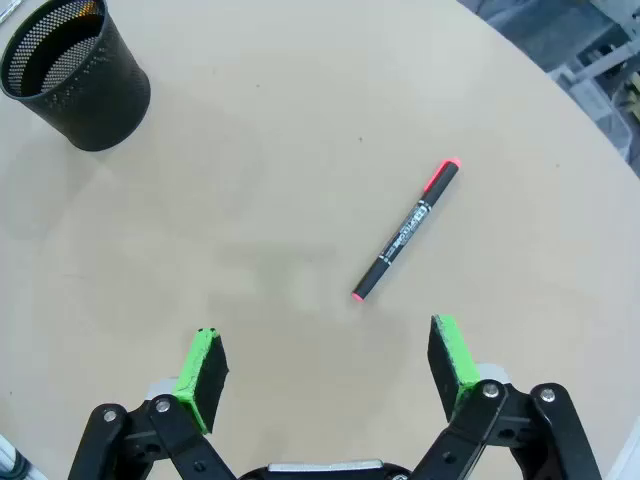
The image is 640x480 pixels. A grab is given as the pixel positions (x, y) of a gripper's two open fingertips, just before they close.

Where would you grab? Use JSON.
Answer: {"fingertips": [[390, 213], [423, 241]]}

